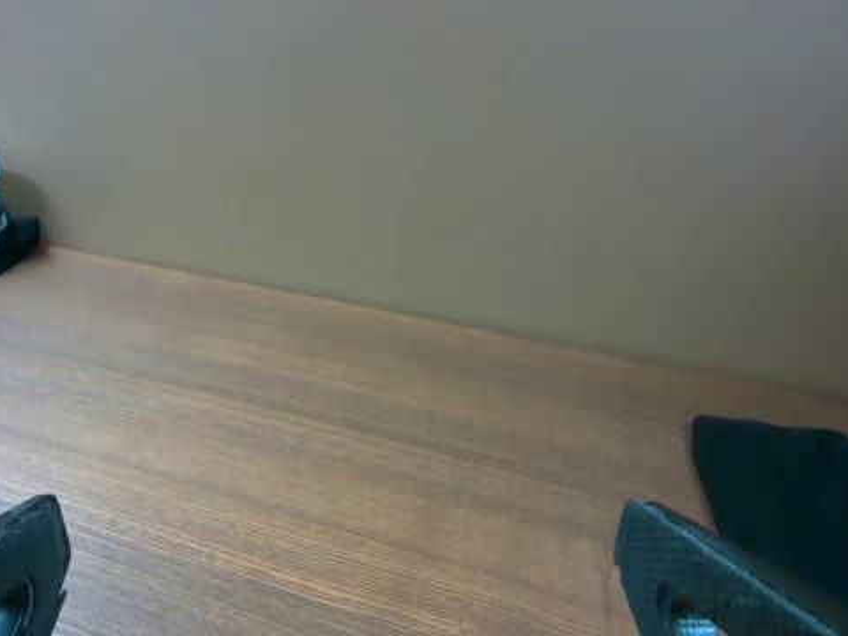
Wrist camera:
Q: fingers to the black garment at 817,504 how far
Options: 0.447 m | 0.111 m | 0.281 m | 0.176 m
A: 0.447 m
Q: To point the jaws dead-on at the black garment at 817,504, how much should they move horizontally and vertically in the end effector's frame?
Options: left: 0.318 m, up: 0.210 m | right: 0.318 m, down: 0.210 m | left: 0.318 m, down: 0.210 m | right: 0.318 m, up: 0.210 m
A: right: 0.318 m, down: 0.210 m
